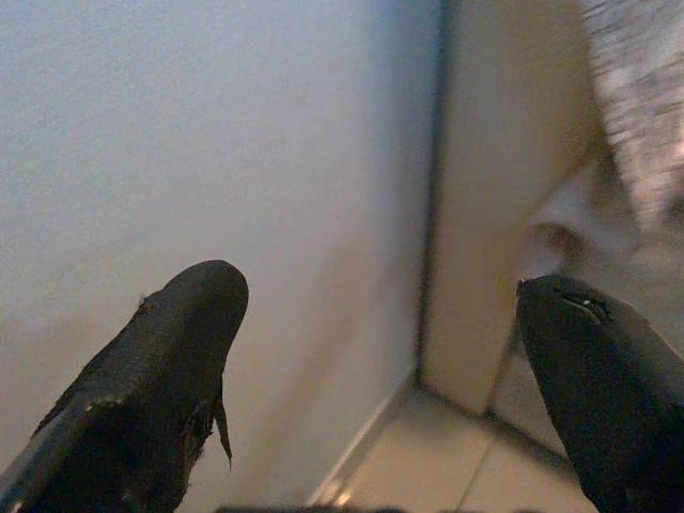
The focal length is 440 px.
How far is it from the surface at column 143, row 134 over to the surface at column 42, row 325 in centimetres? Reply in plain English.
The Euclidean distance from the surface at column 143, row 134 to the surface at column 42, row 325 measures 10.1 centimetres.
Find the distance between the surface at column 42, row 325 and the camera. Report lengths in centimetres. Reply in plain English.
Judging by eye, the surface at column 42, row 325 is 20.1 centimetres from the camera.
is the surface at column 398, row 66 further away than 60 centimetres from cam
no
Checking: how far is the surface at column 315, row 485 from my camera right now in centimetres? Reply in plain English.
The scene depth at the surface at column 315, row 485 is 62.2 centimetres.
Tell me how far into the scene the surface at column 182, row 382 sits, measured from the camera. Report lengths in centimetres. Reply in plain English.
The distance from the camera to the surface at column 182, row 382 comes out to 6.9 centimetres.
